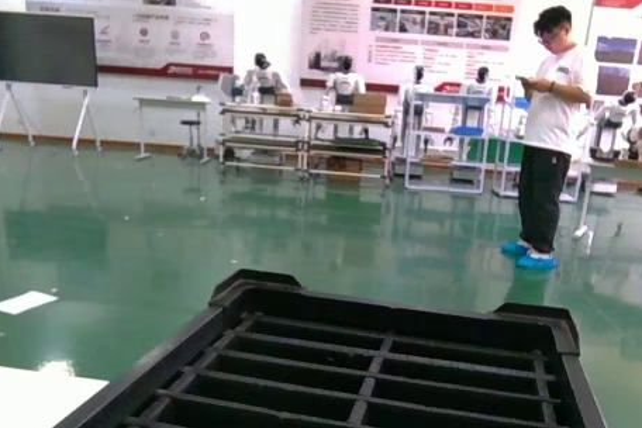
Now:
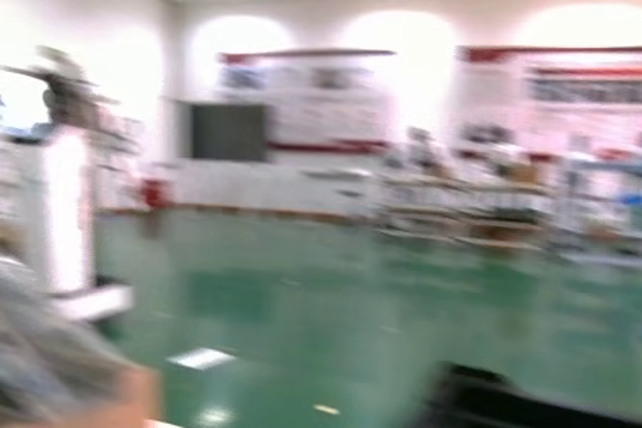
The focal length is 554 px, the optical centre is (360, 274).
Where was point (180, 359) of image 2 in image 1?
[1, 305]
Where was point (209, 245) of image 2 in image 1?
[29, 180]
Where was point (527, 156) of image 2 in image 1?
[369, 87]
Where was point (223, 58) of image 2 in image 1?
out of view
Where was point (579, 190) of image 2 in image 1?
[418, 121]
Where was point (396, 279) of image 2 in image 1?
[242, 211]
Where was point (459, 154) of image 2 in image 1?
[303, 82]
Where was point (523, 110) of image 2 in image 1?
[365, 39]
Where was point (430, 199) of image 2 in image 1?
[274, 129]
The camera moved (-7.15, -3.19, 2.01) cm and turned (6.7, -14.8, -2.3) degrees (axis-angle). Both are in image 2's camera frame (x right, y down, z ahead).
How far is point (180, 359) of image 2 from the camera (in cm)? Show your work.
Same point in image 1: (1, 305)
Lens distortion: small
Without the rotation = (1, 305) rotated by (-6.7, 14.8, 2.3) degrees = (174, 353)
Parallax in x = 174 - 180 = -6 px, too small to triangulate
Estimated depth ≈ 294.7 cm
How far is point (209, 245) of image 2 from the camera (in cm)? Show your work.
Same point in image 1: (29, 180)
Lens distortion: small
Without the rotation = (29, 180) rotated by (-6.7, 14.8, 2.3) degrees = (206, 243)
Parallax in x = 206 - 209 = -3 px, too small to triangulate
Estimated depth ≈ 644.6 cm
